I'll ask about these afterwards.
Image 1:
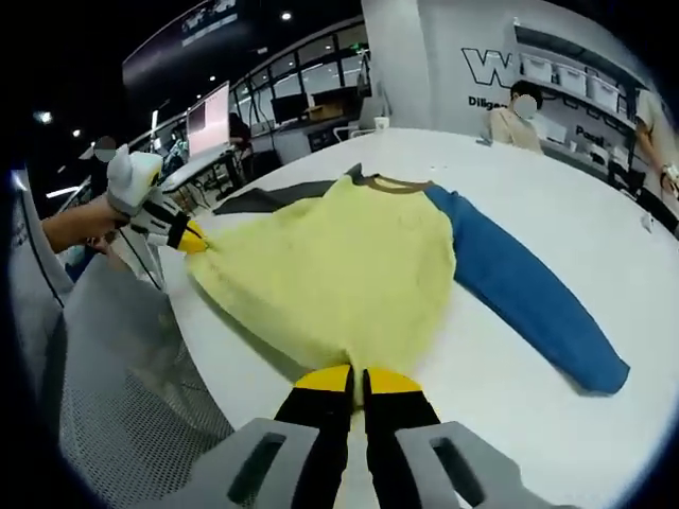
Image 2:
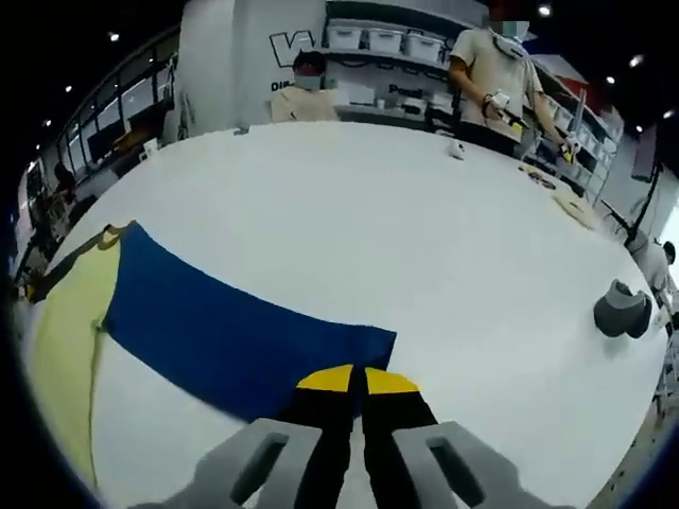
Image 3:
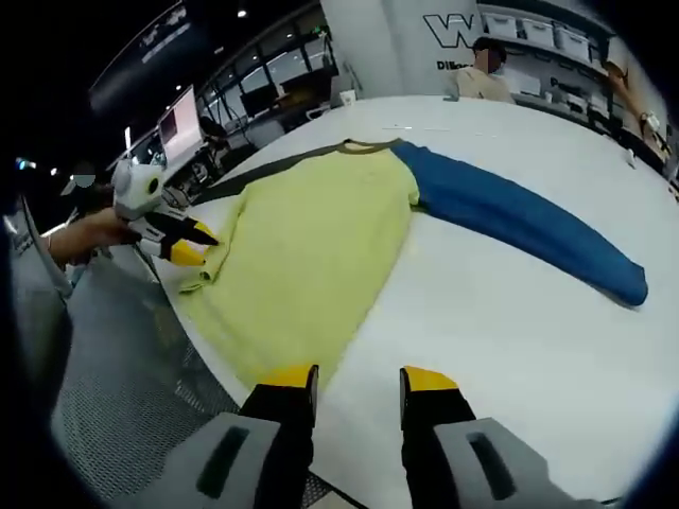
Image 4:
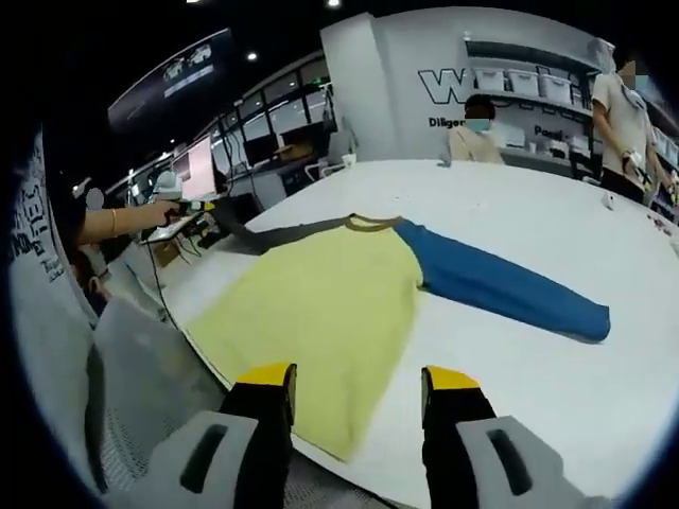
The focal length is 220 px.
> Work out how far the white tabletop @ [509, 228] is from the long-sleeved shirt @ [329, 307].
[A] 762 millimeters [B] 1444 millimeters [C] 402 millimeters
C
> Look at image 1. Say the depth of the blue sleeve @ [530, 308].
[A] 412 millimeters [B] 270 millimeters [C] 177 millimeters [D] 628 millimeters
C
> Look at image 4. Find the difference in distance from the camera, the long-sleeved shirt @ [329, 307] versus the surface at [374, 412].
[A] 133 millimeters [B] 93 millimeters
A
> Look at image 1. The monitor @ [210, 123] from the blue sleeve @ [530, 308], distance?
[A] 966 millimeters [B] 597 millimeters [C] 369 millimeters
A
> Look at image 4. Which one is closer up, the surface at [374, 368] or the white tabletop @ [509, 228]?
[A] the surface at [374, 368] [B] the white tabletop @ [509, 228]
A
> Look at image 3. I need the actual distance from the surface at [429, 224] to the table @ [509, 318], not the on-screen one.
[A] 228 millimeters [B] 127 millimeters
B
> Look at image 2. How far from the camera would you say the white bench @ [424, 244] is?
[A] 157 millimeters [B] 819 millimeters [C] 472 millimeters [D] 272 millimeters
D
